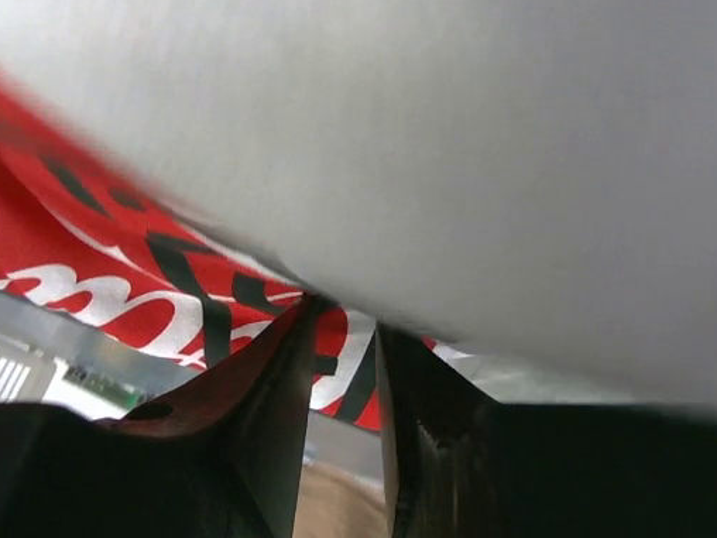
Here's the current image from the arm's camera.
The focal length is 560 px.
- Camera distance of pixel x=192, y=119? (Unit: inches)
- Somewhere near 3.9 in.
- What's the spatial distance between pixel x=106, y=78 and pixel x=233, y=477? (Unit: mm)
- That's roughly 70 mm.
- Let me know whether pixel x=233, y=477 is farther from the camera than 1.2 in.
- yes
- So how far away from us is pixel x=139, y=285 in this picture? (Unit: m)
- 0.154 m, roughly.
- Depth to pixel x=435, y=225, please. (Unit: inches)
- 4.5 in.
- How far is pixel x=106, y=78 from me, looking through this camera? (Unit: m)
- Roughly 0.095 m from the viewpoint.
